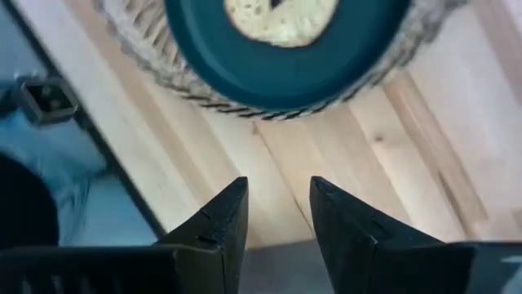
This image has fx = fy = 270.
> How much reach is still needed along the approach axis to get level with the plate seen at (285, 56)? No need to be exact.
6 inches
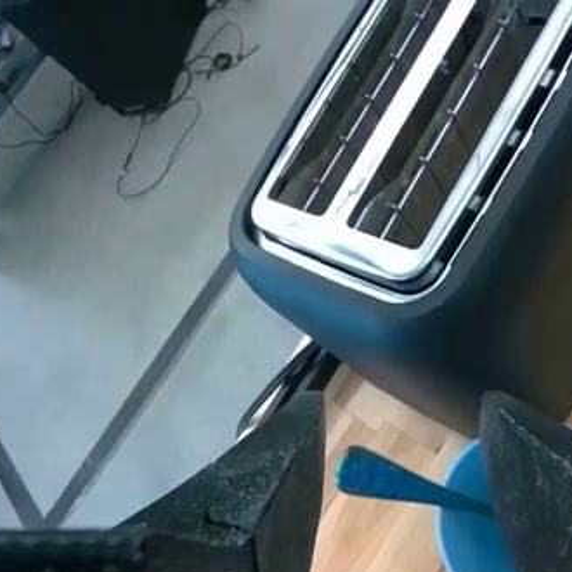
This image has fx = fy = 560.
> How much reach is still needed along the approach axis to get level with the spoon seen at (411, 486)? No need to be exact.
3 inches
